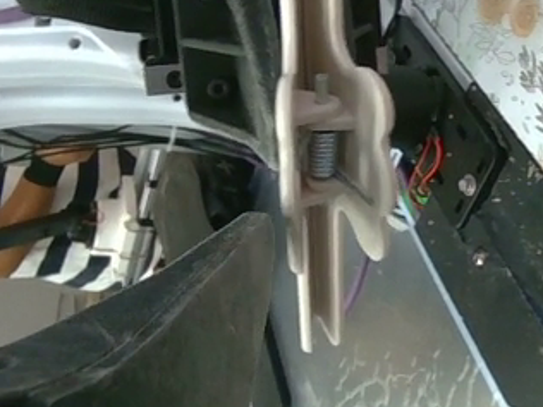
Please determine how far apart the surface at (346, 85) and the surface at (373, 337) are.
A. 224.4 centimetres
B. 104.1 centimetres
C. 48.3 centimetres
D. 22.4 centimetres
C
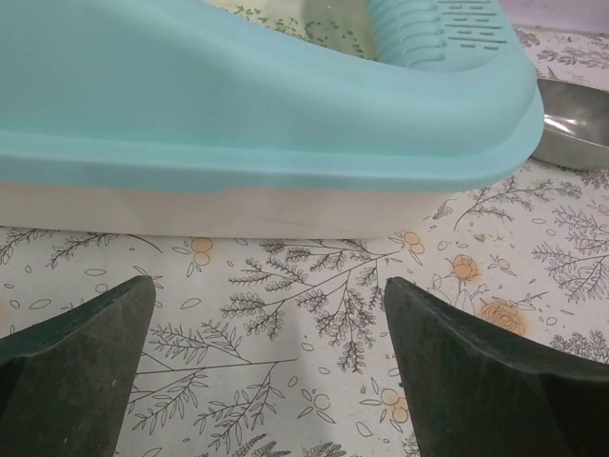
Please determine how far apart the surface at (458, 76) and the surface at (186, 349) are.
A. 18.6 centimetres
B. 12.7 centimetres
A
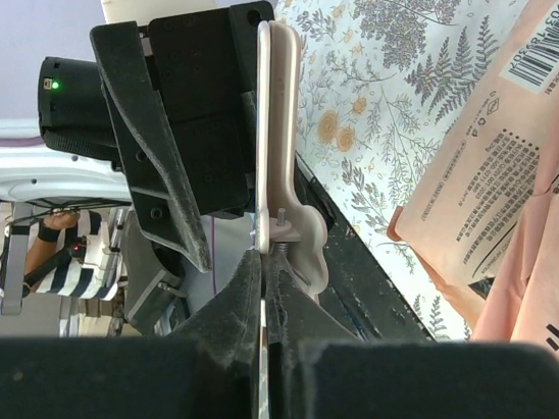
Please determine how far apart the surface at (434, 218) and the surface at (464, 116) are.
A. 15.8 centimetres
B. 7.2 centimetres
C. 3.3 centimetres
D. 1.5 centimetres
B
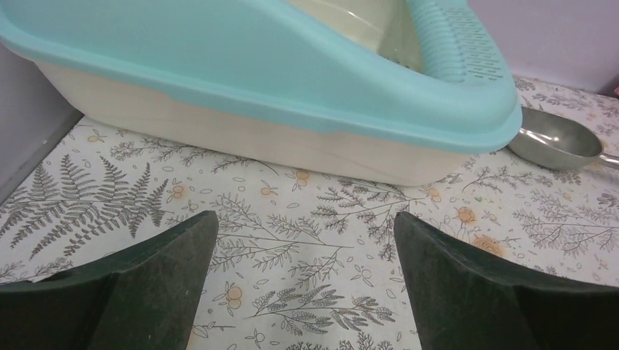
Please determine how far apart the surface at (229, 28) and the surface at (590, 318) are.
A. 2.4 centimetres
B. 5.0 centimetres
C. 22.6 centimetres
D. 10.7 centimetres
C
